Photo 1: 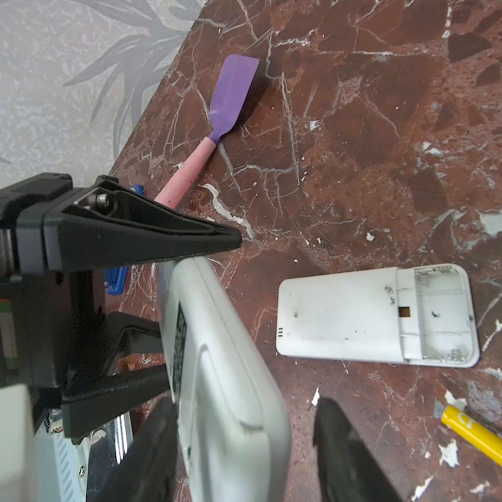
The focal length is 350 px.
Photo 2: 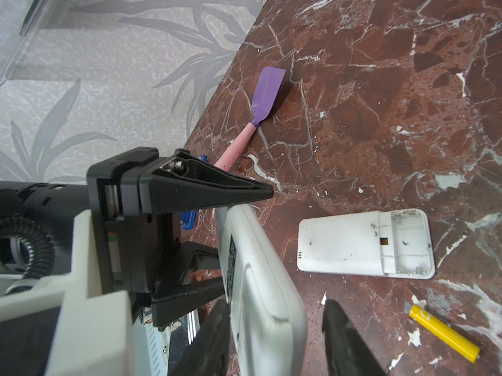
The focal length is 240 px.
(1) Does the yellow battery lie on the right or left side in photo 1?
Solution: right
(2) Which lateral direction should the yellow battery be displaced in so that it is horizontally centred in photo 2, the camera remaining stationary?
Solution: left
